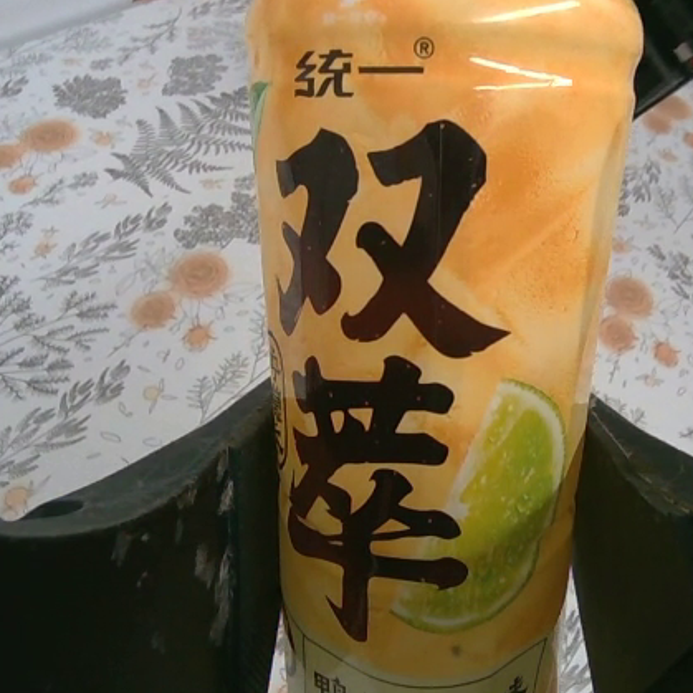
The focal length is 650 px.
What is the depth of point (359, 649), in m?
0.101
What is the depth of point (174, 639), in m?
0.074
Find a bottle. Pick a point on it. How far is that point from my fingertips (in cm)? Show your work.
Where the fingertips would meet: at (425, 387), depth ≈ 14.9 cm
Bottle: at (447, 52), depth ≈ 7.6 cm
Ahead = object depth - fingertip depth = 7.6 - 14.9 = -7.3 cm
Right of the fingertips ≈ 0.2 cm
Down from the fingertips ≈ -4.9 cm
Straight-line distance = √(ahead² + right² + down²) = √((-7.3)² + 0.2² + (-4.9)²) = 8.8 cm
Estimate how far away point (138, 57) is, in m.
0.601
